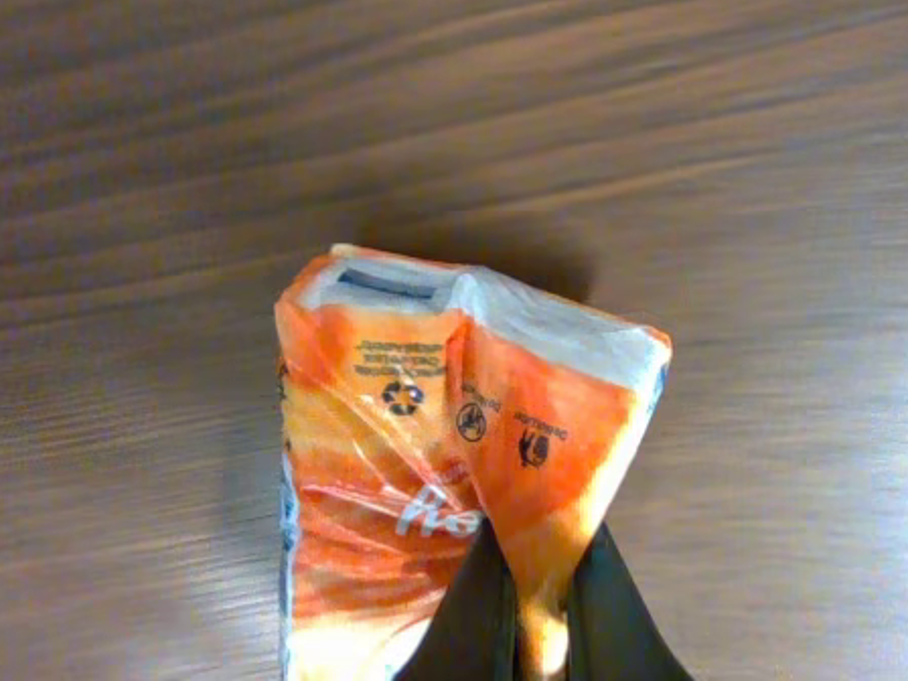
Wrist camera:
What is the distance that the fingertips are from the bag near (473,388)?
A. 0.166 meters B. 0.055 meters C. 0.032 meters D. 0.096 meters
C
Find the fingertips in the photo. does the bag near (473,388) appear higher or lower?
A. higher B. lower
A
